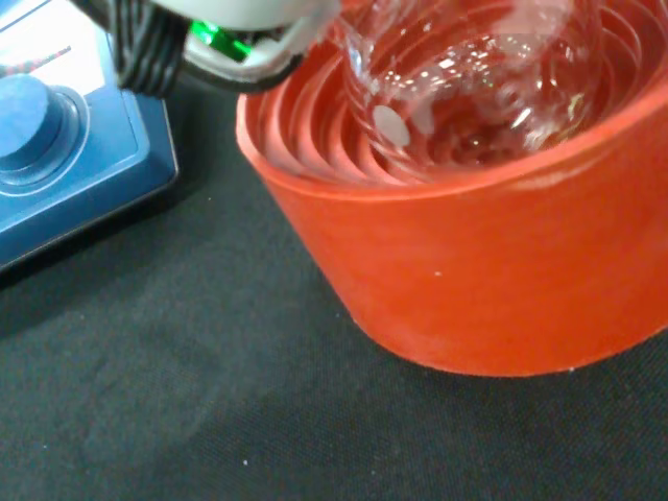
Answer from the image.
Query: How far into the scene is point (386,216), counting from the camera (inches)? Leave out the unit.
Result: 3.8
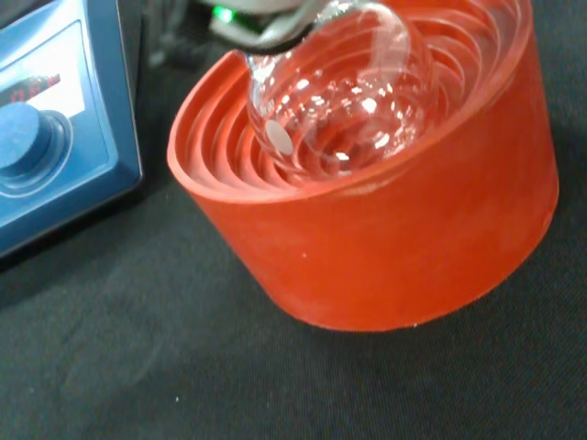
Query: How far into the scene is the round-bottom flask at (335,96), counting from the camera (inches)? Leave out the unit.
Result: 5.5
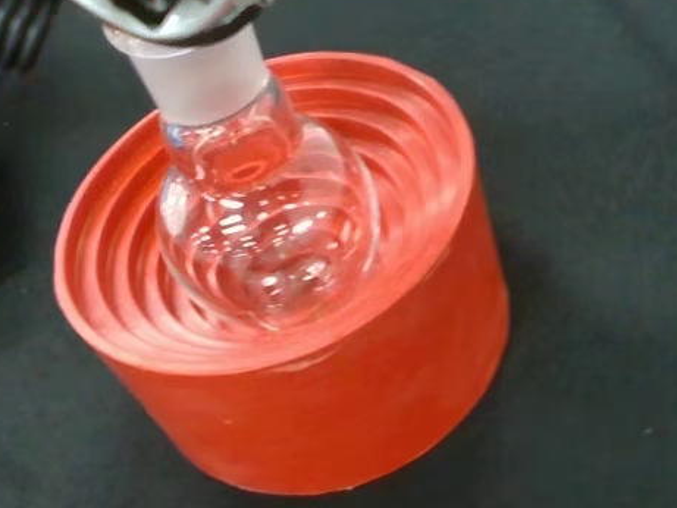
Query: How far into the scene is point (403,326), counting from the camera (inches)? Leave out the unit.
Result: 6.6
